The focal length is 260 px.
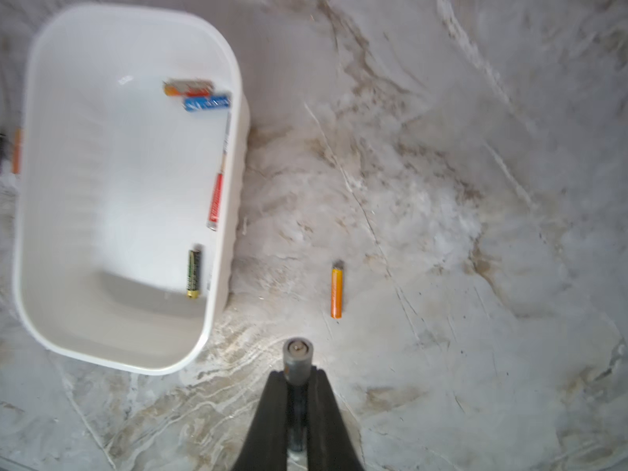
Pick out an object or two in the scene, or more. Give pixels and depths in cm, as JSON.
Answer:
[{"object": "orange battery", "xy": [336, 291], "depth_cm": 24.0}, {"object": "dark battery", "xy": [296, 356], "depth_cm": 9.0}, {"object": "white storage box", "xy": [30, 122], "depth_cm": 18.3}]

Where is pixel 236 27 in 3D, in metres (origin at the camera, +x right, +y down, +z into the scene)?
(-0.072, -0.178, 0.237)

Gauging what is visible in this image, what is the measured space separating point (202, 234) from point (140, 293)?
8.7 cm

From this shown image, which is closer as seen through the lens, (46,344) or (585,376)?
(46,344)

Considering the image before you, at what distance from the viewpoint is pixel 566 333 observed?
0.801 ft

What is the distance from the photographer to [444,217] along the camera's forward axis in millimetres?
241

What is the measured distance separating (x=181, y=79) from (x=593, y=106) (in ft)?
1.168

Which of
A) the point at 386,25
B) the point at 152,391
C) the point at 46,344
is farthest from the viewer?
the point at 152,391

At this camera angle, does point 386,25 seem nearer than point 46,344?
No

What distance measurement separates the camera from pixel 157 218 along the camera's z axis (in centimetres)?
24.9

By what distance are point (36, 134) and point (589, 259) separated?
0.456 meters

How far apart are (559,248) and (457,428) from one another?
17.5 cm

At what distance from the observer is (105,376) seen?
26.5cm

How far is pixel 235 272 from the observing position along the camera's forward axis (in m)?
0.252

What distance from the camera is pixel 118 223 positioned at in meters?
0.251

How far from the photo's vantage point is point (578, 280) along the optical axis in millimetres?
241

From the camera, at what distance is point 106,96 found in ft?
0.787

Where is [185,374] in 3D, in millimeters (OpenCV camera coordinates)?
(-132, 131, 261)
